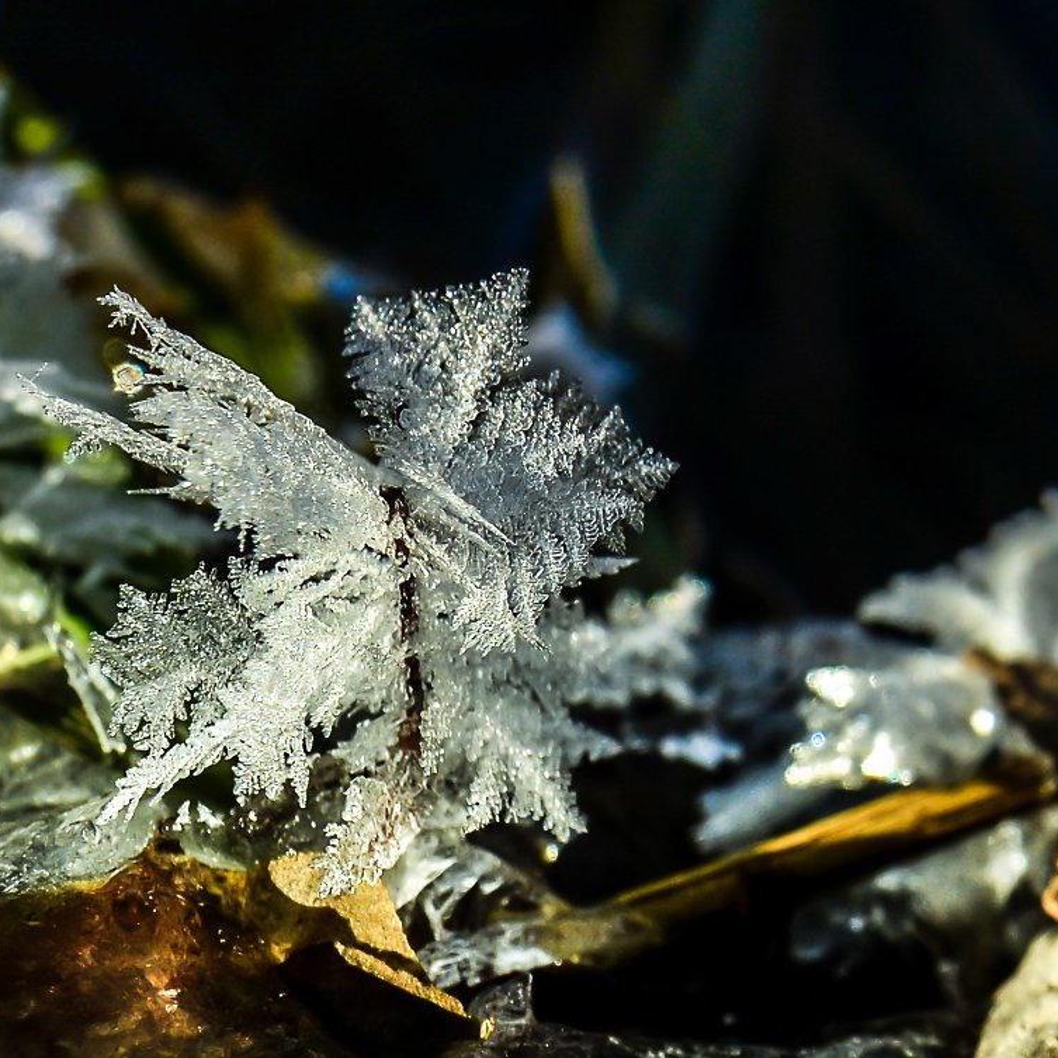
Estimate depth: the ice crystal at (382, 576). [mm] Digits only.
73
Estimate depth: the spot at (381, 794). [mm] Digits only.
75
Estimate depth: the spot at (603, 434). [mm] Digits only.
75
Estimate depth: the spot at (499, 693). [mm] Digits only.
77
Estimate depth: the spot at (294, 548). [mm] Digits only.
73
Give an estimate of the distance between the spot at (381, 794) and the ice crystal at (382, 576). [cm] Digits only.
1.1
